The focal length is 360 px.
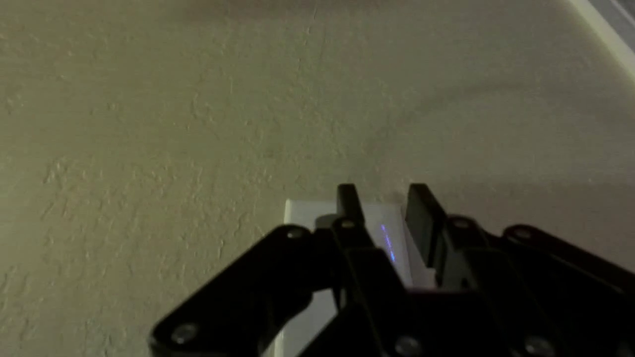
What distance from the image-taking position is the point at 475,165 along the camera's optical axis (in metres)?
0.291

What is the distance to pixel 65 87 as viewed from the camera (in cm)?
30.8

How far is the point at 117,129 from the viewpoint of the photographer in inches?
11.28

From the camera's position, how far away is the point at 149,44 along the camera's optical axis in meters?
0.346

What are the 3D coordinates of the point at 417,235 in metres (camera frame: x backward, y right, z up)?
(-0.161, 0.043, -0.024)

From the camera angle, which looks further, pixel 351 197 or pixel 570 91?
pixel 570 91

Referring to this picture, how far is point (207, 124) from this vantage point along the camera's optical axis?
296 millimetres

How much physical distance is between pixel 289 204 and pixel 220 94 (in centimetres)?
12.7

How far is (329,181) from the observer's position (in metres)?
0.273

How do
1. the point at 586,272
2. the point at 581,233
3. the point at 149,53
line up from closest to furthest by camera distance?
the point at 586,272
the point at 581,233
the point at 149,53

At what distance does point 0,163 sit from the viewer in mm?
261

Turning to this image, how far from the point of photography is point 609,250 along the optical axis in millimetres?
255

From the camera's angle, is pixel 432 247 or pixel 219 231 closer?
pixel 432 247

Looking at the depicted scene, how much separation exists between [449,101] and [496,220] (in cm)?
12.2

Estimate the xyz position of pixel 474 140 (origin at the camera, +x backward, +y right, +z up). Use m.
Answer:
(-0.305, 0.130, 0.033)

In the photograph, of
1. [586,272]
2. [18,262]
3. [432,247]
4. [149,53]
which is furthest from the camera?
[149,53]

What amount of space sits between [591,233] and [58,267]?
0.357 meters

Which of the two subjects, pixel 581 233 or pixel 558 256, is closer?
pixel 558 256

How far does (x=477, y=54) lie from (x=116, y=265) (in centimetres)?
37.2

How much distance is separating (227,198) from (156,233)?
5.2 cm

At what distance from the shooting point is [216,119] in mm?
300

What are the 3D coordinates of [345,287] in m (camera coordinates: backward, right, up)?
(-0.103, 0.007, -0.030)

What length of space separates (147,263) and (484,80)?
0.329 m
